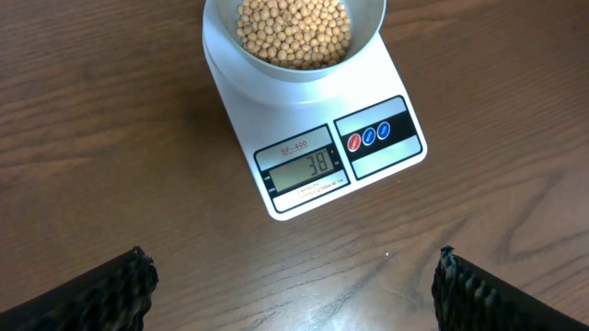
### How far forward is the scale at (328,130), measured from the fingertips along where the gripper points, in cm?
The gripper's remaining advance to be level with the scale at (328,130) is 17cm.

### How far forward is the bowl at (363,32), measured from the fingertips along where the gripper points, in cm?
The gripper's remaining advance to be level with the bowl at (363,32) is 18cm.

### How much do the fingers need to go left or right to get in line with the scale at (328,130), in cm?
The arm's lateral step to align the jaws with the scale at (328,130) is 3cm to the right.

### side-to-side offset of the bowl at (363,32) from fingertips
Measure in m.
To be in line with the bowl at (363,32), the fingertips should slide 0.05m to the right.

